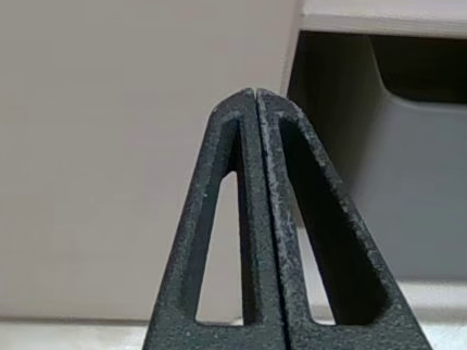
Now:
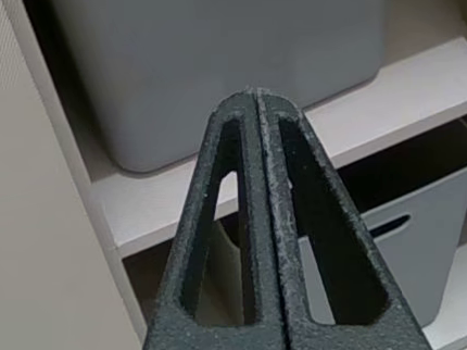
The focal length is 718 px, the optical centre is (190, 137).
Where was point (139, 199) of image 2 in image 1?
out of view
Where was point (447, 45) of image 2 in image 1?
out of view
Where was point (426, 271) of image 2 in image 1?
out of view
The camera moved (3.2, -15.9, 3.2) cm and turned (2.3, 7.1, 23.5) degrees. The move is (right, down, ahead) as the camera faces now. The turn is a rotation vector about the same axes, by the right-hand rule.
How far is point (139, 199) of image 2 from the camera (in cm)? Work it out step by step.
Same point in image 1: out of view, so can't triangulate
Estimated depth ≈ 53.3 cm
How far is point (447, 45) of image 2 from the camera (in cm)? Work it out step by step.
Same point in image 1: out of view, so can't triangulate
Estimated depth ≈ 60.4 cm
